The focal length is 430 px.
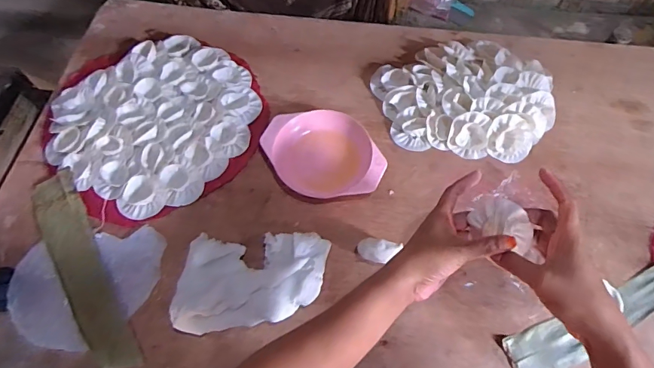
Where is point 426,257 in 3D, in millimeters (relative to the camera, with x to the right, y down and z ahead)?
(100, 73, 424)

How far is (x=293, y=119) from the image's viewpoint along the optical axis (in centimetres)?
66.5

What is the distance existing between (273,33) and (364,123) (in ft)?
0.863

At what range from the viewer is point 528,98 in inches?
25.98

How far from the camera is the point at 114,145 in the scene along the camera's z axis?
67.6 cm

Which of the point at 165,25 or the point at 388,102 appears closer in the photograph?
the point at 388,102

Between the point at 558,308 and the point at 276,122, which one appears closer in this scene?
the point at 558,308

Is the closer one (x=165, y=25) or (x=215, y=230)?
(x=215, y=230)

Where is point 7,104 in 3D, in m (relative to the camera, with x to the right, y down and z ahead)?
(-0.620, -0.156, 0.864)

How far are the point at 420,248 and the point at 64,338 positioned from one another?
1.506 ft

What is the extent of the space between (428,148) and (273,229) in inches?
10.69

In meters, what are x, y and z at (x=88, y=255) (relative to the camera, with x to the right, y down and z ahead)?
(-0.325, 0.096, 0.609)

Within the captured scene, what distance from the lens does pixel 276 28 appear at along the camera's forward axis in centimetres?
79.6

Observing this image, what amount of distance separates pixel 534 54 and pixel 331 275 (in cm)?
52.2

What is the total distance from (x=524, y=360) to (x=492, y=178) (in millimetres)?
255

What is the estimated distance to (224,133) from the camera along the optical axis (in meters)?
0.684

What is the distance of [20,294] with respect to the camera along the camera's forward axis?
1.874 ft

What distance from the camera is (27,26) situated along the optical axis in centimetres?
104.3

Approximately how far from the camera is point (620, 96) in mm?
693

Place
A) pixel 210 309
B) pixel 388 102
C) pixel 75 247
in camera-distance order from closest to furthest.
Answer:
pixel 210 309 → pixel 75 247 → pixel 388 102

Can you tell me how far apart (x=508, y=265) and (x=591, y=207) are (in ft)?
0.910

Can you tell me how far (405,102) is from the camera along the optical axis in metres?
0.694

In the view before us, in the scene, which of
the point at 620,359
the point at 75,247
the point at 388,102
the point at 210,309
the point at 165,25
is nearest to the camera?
the point at 620,359
